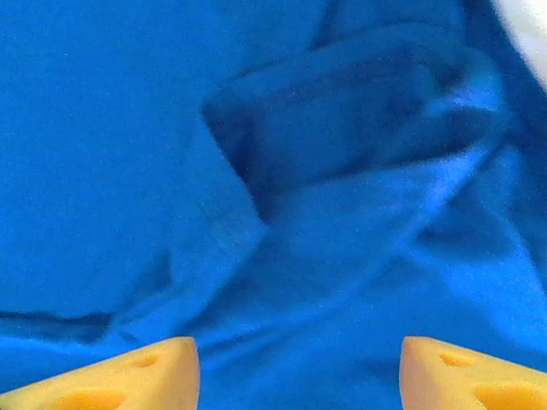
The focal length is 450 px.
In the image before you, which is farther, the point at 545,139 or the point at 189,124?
the point at 189,124

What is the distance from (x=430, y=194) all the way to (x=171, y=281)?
0.390 ft

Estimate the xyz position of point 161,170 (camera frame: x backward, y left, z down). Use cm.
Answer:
(-21.1, 5.2, -1.6)

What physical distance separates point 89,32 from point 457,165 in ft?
0.615

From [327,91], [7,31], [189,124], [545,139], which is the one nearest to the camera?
[545,139]

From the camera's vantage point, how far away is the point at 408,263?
17.4 centimetres

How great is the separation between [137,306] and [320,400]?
0.309 ft

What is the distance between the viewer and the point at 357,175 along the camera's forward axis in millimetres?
175

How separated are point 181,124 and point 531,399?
174 mm

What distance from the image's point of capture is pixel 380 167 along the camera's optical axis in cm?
16.9

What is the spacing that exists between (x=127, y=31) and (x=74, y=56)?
3.3 centimetres

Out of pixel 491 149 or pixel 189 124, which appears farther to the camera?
pixel 189 124

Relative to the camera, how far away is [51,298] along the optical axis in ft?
0.788

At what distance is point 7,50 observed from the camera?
0.244m

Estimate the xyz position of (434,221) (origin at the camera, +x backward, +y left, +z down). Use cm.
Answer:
(-16.8, -6.1, 0.6)

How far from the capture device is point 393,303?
0.179m

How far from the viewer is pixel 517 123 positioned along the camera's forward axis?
158 mm

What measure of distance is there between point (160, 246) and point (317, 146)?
88 mm

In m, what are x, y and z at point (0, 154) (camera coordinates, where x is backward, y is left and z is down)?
(-0.248, 0.148, -0.028)

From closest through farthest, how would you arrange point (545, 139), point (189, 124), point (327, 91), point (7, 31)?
point (545, 139)
point (327, 91)
point (189, 124)
point (7, 31)

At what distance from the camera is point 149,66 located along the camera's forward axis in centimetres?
21.3

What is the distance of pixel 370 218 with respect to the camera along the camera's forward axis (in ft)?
0.568

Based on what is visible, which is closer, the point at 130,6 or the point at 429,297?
the point at 429,297
